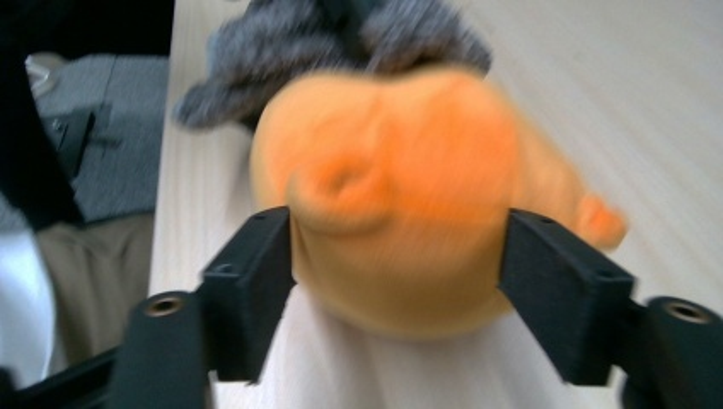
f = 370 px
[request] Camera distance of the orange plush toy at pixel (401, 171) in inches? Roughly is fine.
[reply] Approximately 3 inches.
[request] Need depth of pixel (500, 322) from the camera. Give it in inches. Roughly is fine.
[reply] 7 inches, roughly.
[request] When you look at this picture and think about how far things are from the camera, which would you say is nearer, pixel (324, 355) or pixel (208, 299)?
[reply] Pixel (208, 299) is nearer.
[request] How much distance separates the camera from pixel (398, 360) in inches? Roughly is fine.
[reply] Around 7 inches.
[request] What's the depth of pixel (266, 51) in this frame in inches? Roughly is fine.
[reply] Close to 6 inches.
